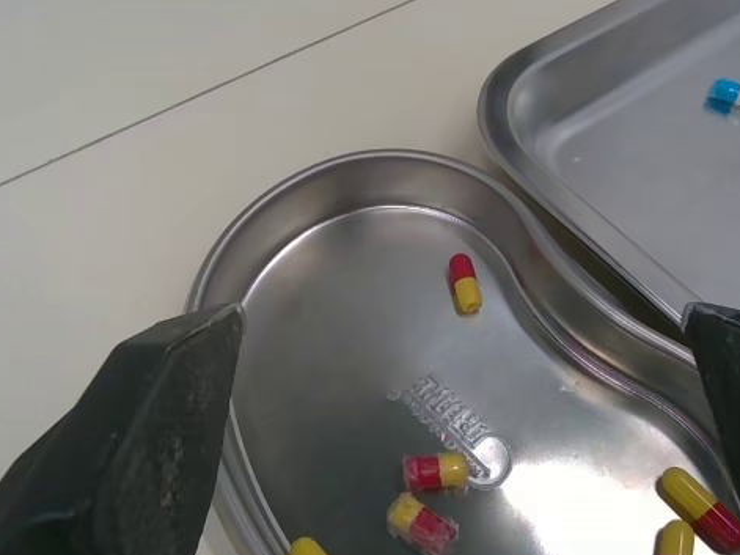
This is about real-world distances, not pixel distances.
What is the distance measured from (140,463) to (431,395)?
11.9 cm

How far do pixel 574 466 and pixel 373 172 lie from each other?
10.8 cm

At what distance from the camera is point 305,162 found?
0.23m

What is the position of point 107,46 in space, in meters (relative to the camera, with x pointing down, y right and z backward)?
(-0.105, -0.119, -0.287)

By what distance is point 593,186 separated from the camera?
0.22 meters

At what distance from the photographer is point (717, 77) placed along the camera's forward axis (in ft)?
0.80

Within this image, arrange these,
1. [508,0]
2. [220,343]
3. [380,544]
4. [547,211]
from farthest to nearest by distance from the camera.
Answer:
[508,0] > [547,211] > [380,544] > [220,343]

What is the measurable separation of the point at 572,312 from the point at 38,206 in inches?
7.51

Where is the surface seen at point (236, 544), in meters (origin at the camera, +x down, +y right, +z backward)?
(0.064, -0.032, -0.152)

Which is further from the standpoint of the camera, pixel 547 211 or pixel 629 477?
pixel 547 211

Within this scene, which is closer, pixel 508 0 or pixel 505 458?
pixel 505 458

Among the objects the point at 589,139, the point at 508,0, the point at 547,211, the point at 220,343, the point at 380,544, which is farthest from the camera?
the point at 508,0

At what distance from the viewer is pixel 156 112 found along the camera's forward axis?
0.26 m

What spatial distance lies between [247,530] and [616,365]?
0.10 meters

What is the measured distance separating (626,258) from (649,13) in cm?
13.1

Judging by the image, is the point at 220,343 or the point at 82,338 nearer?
the point at 220,343

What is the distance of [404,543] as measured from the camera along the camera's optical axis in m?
0.16

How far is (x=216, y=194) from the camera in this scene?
229mm

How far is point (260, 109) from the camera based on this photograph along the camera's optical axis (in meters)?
0.25

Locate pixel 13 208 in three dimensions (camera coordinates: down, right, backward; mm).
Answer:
(-25, -130, -234)

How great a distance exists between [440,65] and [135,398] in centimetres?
22.4

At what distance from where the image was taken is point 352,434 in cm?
17.3

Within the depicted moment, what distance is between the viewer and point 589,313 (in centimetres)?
16.9
